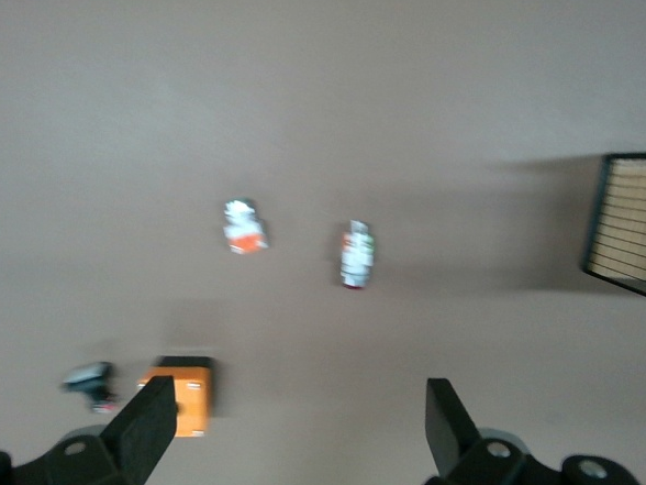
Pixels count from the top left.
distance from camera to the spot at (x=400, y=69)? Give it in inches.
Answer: 20.1 inches
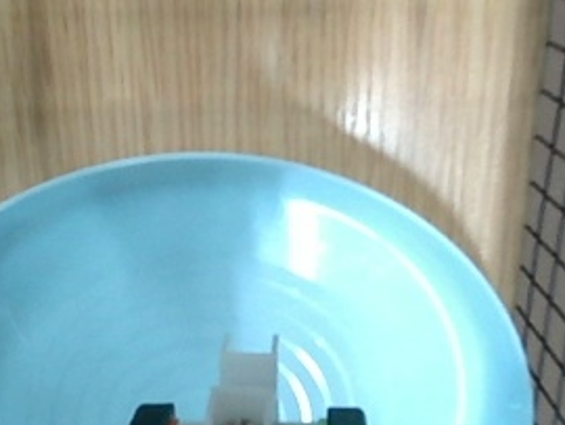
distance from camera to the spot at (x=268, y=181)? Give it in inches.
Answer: 7.9 inches
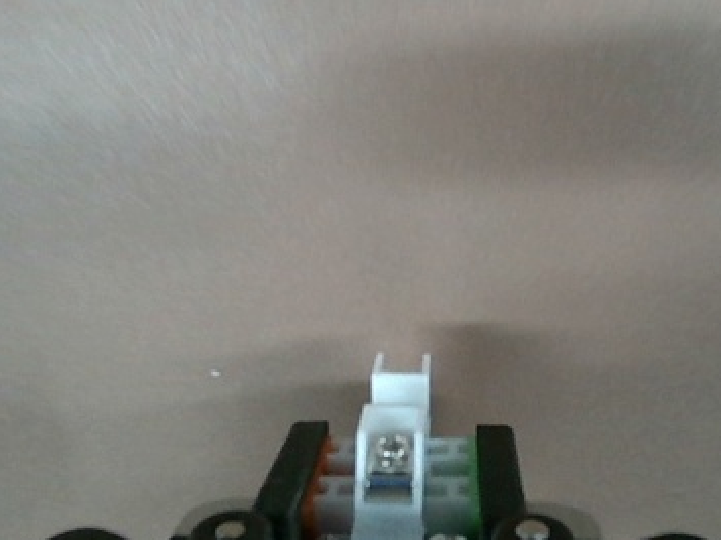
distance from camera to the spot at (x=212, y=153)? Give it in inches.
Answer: 6.8 inches
